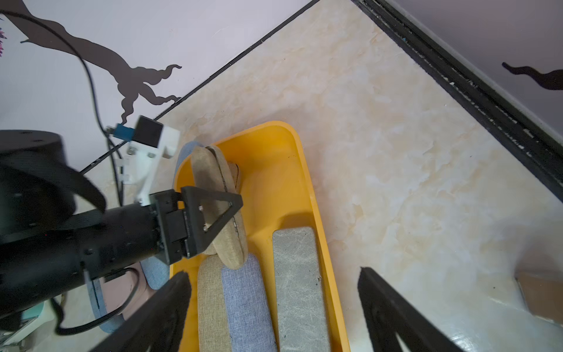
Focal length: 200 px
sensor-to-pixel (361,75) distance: 38.7 cm
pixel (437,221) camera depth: 27.5 cm
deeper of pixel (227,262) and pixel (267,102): pixel (267,102)
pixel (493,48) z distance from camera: 31.0 cm
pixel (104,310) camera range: 36.3 cm
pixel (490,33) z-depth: 30.4 cm
